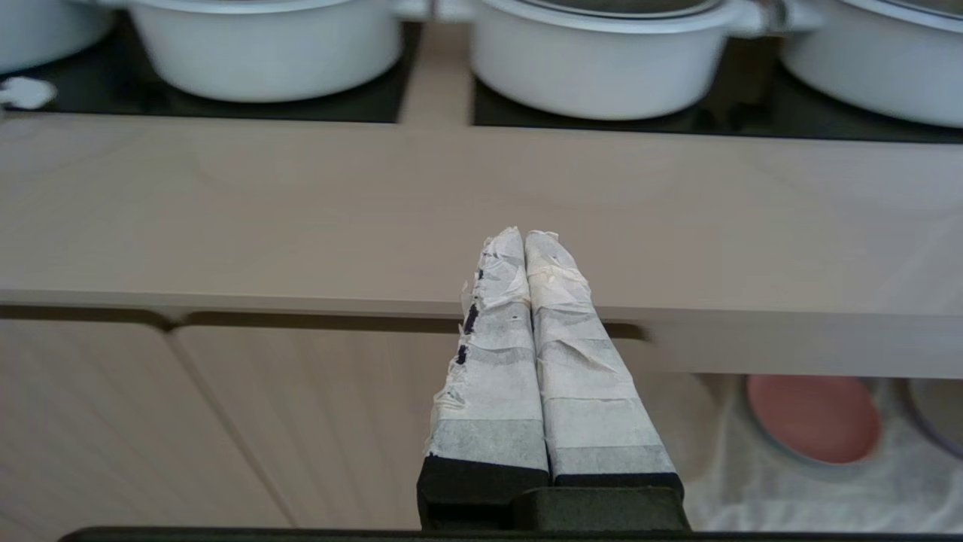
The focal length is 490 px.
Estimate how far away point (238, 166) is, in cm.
49.1
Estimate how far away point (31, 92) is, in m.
0.532
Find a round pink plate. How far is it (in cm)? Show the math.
Pixel: (814, 411)
Edge pixels: (757, 419), (880, 421)
Size in the image = √((880 − 757)² + (421 − 419)²) = 123 px
Physical size ≈ 18.6 cm
Distance from the camera = focal length × physical size / size in the image = 490 × 18.6 / 123 = 74.1 cm
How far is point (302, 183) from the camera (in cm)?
47.5
